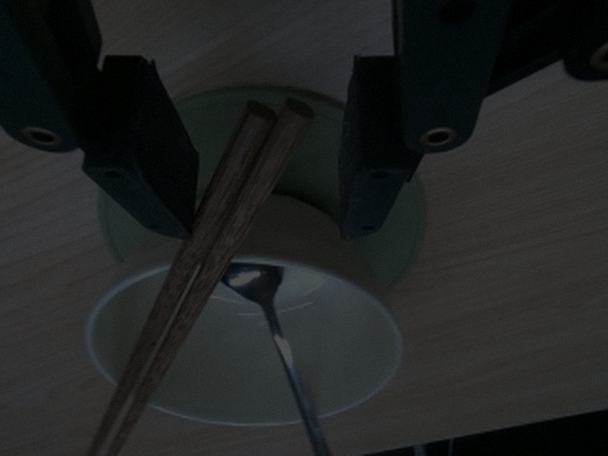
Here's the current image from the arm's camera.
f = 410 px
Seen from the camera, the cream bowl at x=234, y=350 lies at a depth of 22 cm.
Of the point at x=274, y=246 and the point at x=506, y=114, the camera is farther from the point at x=506, y=114.
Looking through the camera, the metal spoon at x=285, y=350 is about 20 cm away.
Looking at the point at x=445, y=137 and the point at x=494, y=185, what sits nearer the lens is the point at x=445, y=137.
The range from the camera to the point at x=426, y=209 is 20 cm.
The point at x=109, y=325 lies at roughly 16 cm from the camera.
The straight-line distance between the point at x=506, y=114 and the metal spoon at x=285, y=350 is 14 cm.
